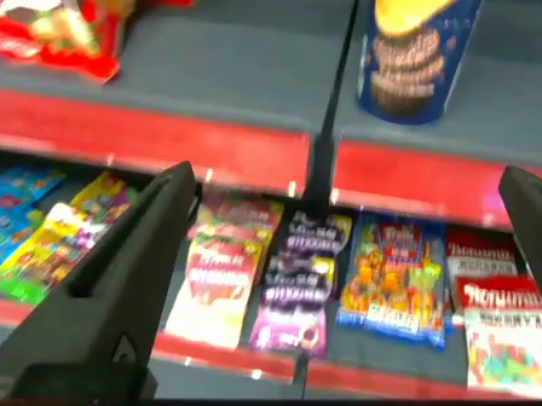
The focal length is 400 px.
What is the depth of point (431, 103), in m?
0.256
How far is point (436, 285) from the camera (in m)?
0.619
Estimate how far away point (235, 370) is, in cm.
58.4
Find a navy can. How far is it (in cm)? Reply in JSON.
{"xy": [424, 1], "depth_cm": 21.1}
